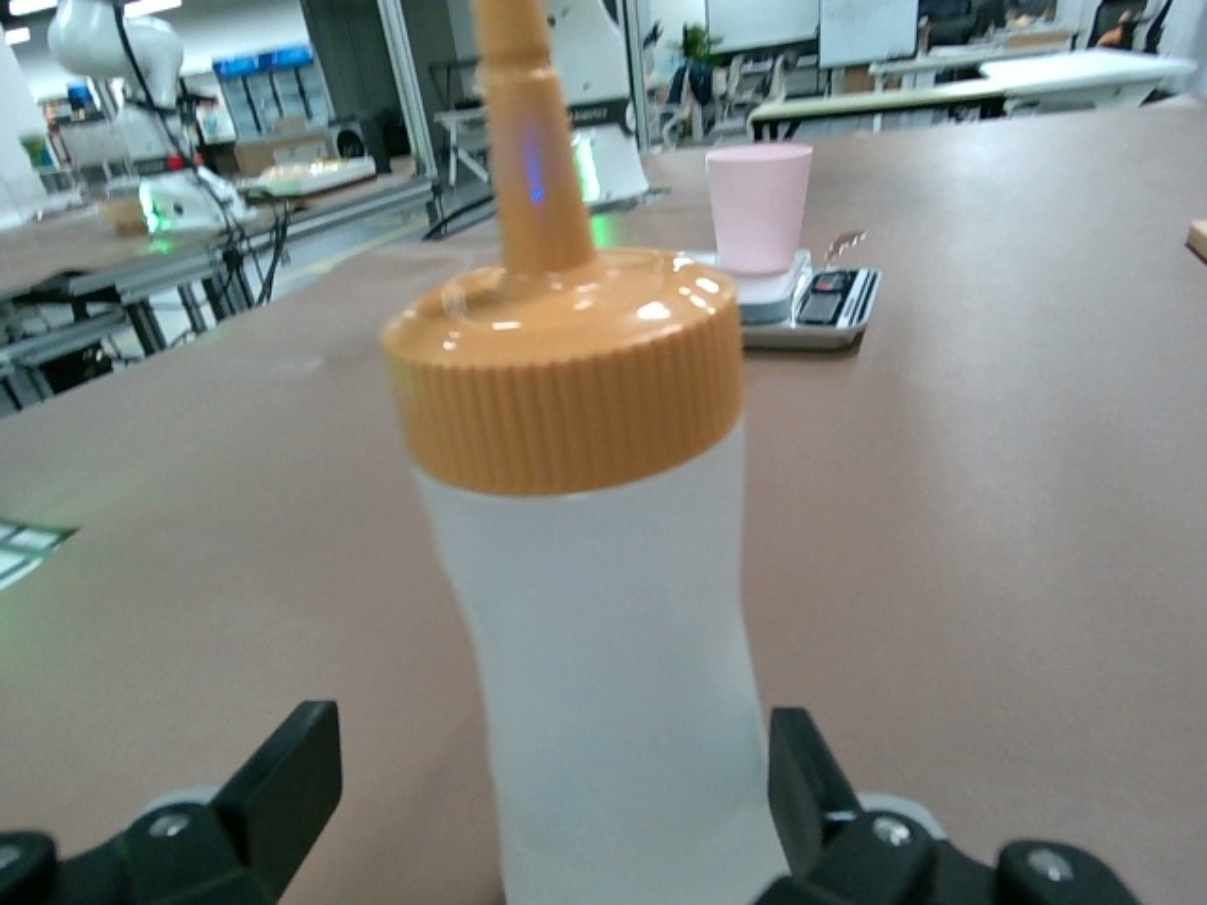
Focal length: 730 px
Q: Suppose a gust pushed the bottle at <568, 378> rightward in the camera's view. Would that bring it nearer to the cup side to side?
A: yes
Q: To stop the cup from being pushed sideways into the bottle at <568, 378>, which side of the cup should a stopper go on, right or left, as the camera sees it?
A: left
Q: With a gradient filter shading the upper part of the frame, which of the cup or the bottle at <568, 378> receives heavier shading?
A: the cup
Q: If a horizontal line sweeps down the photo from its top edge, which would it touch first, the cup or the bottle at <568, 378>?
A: the cup
